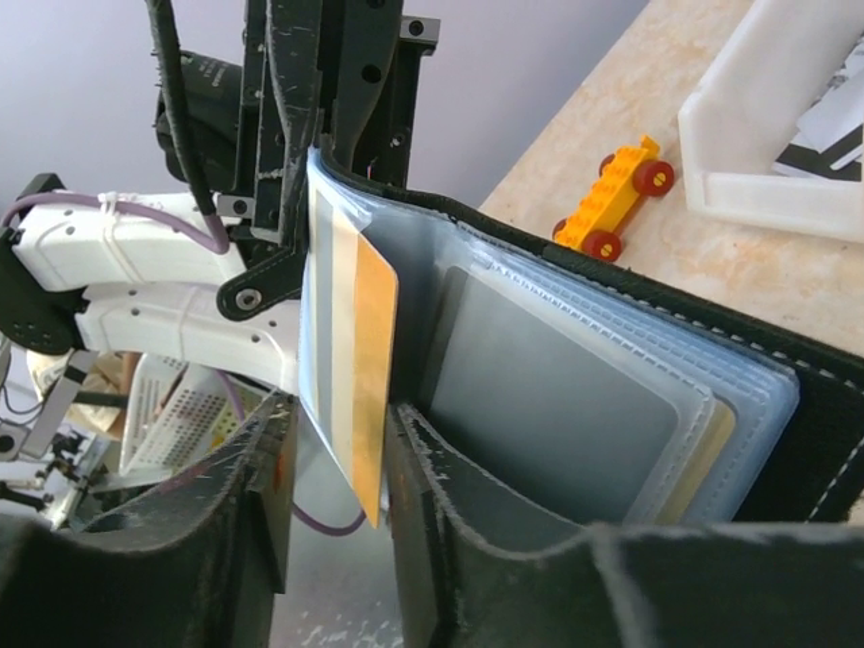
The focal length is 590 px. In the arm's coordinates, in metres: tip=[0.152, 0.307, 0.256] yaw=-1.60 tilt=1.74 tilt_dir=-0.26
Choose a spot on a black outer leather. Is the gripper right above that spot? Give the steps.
Black outer leather: at (859, 405)
Going straight down, the gripper lands: below the picture
Gap right in the picture ≈ 0.082 m
Gap up in the picture ≈ -0.054 m (measured in the arm's xy plane; from this camera angle, the point appears above the landing spot)
Picture right, in the arm's axes = (cos(yaw), sin(yaw)) = (cos(-1.60), sin(-1.60)) = (-0.029, -1.000)
Picture up, in the arm's axes = (-sin(yaw), cos(yaw)) = (1.000, -0.029)
Move = gap right · picture right + gap up · picture up = 0.082 · (-0.029, -1.000) + (-0.054) · (1.000, -0.029) = (-0.056, -0.080) m
Target = tip + move = (0.152, 0.307) + (-0.056, -0.080) = (0.096, 0.227) m
Length of the move = √((-0.056)² + (-0.080)²) = 0.098 m
Lined up (within 0.02 m)? 0.098 ≥ 0.02, so no
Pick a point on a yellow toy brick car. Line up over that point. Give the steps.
Yellow toy brick car: at (636, 176)
Going straight down, the gripper lands: below the picture
Gap right in the picture ≈ 0.097 m
Gap up in the picture ≈ 0.321 m
Picture right, in the arm's axes = (cos(yaw), sin(yaw)) = (cos(-1.60), sin(-1.60)) = (-0.029, -1.000)
Picture up, in the arm's axes = (-sin(yaw), cos(yaw)) = (1.000, -0.029)
Move = gap right · picture right + gap up · picture up = 0.097 · (-0.029, -1.000) + 0.321 · (1.000, -0.029) = (0.318, -0.106) m
Target = tip + move = (0.152, 0.307) + (0.318, -0.106) = (0.470, 0.201) m
Length of the move = √(0.318² + (-0.106)²) = 0.335 m
Lined up already (within 0.02 m)? 0.335 ≥ 0.02, so no
